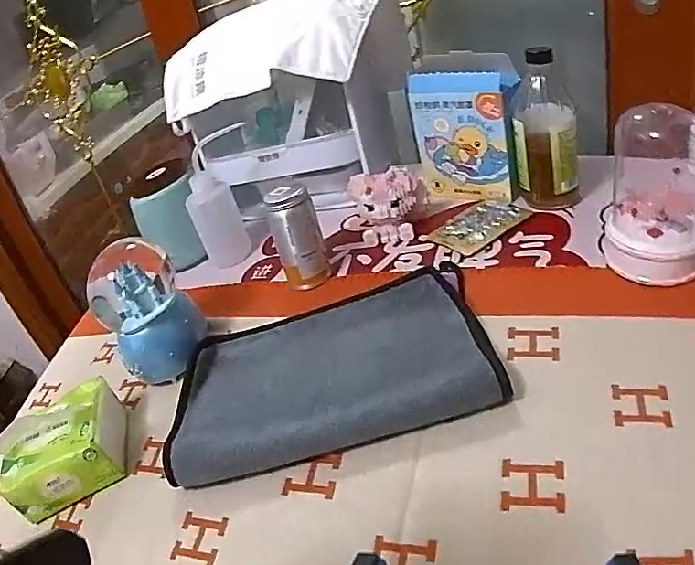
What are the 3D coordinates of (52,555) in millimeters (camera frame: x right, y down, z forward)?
(-86, 65, 125)

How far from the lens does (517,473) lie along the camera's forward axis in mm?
370

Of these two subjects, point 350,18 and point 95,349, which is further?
point 95,349

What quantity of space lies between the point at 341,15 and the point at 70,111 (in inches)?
27.79

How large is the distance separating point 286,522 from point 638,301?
0.37 m

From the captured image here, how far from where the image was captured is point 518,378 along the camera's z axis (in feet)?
1.45

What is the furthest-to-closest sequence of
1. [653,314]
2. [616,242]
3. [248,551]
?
[616,242]
[653,314]
[248,551]

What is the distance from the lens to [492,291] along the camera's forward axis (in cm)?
54.6

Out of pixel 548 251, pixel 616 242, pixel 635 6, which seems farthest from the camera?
pixel 635 6

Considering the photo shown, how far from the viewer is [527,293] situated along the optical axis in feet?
1.74

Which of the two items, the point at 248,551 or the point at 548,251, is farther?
the point at 548,251

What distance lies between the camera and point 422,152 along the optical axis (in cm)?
71.4

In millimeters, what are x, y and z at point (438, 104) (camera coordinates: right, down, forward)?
(99, -220, 658)

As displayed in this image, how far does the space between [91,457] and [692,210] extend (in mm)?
604

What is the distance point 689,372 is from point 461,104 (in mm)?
408

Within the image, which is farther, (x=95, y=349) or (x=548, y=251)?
(x=95, y=349)

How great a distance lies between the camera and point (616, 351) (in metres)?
0.43

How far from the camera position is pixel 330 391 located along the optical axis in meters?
0.48

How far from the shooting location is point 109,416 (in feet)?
1.69

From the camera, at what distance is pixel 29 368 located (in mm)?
1587

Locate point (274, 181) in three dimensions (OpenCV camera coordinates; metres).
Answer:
(-0.110, -0.149, 0.810)

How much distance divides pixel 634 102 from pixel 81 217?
150.6 centimetres

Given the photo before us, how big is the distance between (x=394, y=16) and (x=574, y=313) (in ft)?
1.60
